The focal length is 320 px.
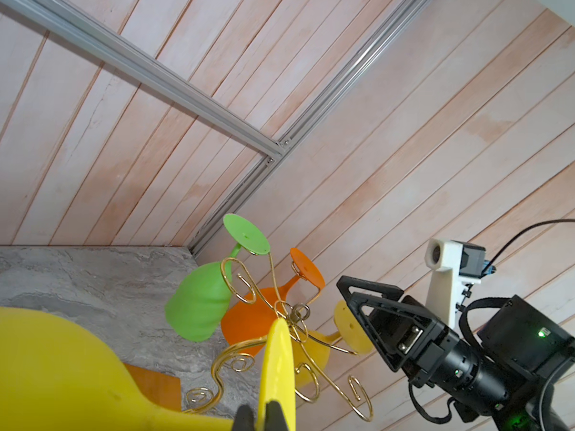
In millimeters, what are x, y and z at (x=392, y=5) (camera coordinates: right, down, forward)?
(231, -438, 778)

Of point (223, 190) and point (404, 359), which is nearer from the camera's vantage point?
point (404, 359)

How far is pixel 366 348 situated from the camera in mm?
462

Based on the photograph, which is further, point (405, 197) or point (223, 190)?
point (223, 190)

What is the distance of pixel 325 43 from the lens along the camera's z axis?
0.724 metres

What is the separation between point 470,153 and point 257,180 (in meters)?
0.502

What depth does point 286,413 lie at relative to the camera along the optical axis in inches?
4.31

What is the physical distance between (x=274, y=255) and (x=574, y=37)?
0.744 meters

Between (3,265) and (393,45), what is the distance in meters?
0.902

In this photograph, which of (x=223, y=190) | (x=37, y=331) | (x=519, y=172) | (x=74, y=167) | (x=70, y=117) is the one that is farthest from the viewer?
(x=223, y=190)

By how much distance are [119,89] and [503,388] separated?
24.72 inches

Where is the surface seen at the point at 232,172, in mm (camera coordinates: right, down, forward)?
(-151, -104, 852)

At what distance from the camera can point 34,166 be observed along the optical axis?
47.2 cm

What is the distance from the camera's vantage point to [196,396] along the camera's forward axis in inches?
23.07

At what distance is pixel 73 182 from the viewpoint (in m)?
0.539

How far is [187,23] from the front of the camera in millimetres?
495

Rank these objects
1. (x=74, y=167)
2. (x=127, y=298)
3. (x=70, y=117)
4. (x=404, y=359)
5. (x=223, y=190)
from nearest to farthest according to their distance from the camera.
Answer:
(x=404, y=359)
(x=70, y=117)
(x=74, y=167)
(x=127, y=298)
(x=223, y=190)

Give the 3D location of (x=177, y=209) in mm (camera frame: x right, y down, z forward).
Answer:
(-285, -12, 803)

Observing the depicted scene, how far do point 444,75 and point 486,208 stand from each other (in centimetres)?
29.0

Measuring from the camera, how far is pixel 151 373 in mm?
531

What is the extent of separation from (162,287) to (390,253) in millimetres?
545

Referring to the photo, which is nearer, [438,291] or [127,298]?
[438,291]

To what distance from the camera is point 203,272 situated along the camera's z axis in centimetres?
43.8
